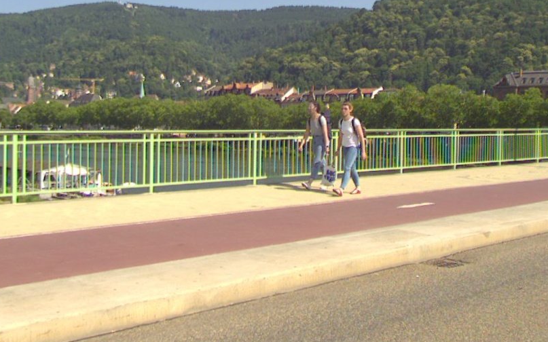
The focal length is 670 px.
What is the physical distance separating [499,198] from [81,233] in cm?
738

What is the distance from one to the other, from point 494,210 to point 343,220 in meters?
2.81

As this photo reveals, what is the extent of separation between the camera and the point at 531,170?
17874 mm

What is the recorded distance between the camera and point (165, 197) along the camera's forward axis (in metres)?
10.8

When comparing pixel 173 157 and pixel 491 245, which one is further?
pixel 173 157

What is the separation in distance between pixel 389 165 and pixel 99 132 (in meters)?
7.84

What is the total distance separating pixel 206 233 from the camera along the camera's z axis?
7789mm

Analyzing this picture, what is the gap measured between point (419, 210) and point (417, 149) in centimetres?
710

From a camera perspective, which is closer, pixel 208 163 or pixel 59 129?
pixel 59 129

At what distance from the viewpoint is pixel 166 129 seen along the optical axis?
37.9 ft

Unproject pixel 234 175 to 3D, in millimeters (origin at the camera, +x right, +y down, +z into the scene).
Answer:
(-770, 79, 12809)

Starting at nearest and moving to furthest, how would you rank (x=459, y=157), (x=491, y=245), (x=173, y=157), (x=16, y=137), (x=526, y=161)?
(x=491, y=245) < (x=16, y=137) < (x=173, y=157) < (x=459, y=157) < (x=526, y=161)

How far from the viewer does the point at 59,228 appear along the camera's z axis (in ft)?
25.6

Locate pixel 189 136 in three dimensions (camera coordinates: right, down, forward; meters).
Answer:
(-1.51, -0.59, 11.89)

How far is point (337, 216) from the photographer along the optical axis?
30.4 feet

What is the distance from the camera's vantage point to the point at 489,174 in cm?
1631

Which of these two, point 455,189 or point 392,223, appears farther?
point 455,189

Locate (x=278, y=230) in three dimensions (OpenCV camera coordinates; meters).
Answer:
(0.04, 0.67, 8.06)

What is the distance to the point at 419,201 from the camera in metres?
11.1

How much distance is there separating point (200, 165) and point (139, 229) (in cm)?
431

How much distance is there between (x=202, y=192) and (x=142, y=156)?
120cm

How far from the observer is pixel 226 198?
10780mm

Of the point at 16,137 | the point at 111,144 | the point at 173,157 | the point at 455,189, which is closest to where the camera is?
the point at 16,137
